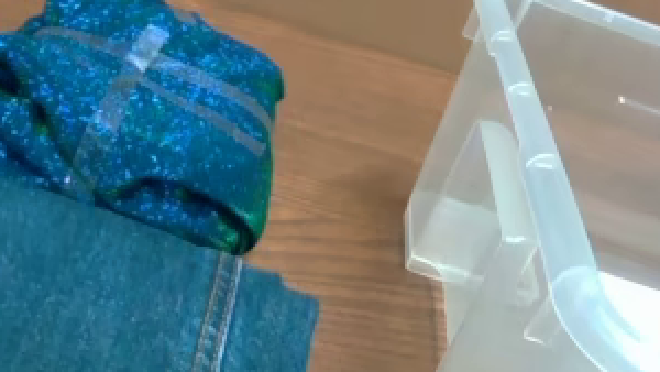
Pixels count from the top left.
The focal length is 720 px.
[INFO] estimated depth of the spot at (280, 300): 32.0cm
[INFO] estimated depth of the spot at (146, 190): 32.2cm
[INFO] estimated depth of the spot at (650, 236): 45.9cm
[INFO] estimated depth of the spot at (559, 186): 25.1cm
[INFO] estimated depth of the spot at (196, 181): 32.6cm
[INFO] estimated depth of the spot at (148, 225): 31.3cm
